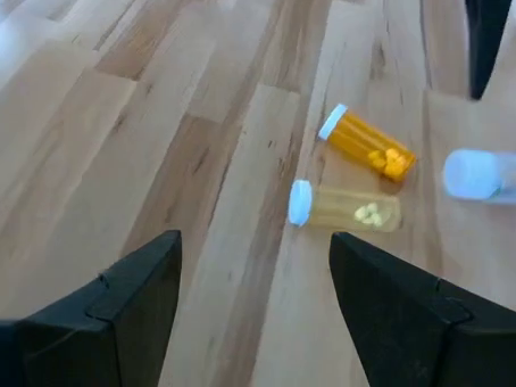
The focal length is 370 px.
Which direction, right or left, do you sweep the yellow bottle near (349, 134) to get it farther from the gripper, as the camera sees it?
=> Right
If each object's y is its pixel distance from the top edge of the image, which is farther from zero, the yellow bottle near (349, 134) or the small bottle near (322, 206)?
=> The small bottle
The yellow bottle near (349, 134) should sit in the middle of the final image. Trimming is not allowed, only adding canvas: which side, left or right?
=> Right
